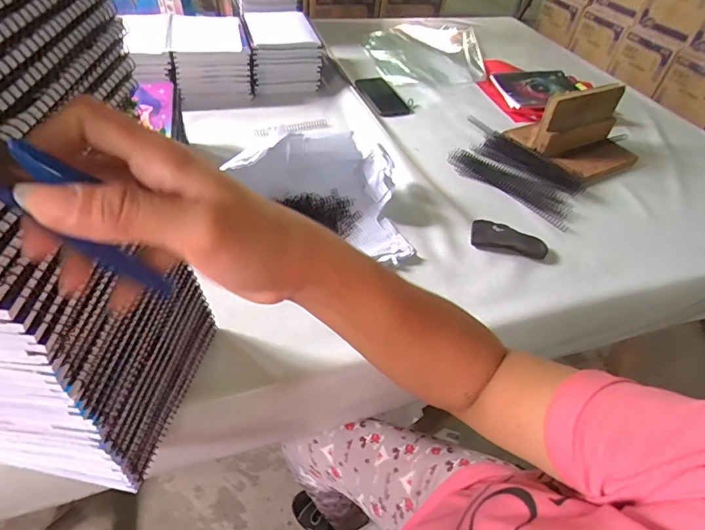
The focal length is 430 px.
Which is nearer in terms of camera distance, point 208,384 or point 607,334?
point 208,384

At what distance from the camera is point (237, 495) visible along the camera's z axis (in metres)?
1.128

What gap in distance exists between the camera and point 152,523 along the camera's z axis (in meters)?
1.061

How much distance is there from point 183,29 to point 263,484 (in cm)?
110.5

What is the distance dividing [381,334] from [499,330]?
0.400 meters

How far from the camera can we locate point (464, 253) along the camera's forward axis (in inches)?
26.41

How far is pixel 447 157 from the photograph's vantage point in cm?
86.8

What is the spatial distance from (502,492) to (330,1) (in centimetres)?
194.6

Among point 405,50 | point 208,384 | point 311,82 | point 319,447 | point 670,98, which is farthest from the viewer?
point 670,98

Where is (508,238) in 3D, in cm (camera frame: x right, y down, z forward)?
(24.9, -4.2, 69.0)

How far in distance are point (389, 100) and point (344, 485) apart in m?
0.803

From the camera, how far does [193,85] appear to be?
0.922 meters

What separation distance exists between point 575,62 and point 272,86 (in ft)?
3.104

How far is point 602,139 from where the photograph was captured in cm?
94.6

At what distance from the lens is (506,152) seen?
2.880 ft

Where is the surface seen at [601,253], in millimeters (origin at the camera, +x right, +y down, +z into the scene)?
(398, -18, 691)

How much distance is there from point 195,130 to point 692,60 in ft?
6.226

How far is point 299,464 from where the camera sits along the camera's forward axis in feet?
2.182

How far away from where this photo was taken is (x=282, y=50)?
0.943m

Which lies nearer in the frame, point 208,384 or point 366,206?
point 208,384

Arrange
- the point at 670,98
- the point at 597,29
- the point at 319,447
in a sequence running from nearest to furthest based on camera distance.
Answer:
the point at 319,447
the point at 670,98
the point at 597,29

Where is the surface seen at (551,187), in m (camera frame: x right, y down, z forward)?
(0.373, -0.146, 0.812)

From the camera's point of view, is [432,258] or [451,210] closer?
[432,258]
